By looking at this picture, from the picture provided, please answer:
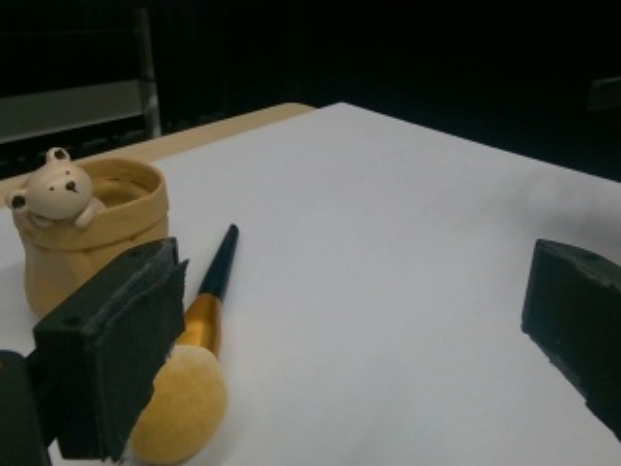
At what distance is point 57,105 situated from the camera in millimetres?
1606

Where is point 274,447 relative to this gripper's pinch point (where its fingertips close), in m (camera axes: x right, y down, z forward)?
(-0.028, 0.094, 0.085)

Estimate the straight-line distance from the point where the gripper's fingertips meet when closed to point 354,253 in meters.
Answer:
0.227

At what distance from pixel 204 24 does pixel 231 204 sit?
206.6 cm

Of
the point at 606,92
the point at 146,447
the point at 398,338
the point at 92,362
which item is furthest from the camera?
the point at 606,92

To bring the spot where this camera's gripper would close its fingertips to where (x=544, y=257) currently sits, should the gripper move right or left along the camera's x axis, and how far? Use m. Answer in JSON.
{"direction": "right", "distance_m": 0.032}

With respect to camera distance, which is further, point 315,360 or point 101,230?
point 315,360

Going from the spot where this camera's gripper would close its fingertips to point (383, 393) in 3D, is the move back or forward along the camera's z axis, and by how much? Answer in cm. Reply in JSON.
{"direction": "forward", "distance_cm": 11.6}

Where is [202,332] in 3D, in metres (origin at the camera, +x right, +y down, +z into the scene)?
(-0.057, 0.053, 0.224)

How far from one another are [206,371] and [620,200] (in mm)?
496

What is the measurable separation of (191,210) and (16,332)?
0.163 m

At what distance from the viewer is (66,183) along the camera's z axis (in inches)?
7.50

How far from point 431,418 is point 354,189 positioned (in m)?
0.257

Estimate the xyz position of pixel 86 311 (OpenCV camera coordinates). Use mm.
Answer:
(-33, 11, 62)

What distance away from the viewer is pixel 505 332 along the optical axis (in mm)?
278

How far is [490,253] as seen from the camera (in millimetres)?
358

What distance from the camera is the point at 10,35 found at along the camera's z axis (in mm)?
1417

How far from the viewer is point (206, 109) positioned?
2.468 meters

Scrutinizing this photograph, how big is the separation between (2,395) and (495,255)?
1.187 ft

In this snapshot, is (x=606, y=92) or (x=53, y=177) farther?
(x=606, y=92)

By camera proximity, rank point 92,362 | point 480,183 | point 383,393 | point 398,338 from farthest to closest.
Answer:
point 480,183 → point 398,338 → point 383,393 → point 92,362

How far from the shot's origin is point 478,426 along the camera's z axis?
0.714 ft

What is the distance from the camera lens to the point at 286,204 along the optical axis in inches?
15.53

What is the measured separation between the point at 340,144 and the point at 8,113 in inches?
59.03

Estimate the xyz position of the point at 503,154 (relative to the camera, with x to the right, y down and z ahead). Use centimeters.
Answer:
(25.8, -10.5, 55.8)

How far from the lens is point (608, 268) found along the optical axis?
0.227ft
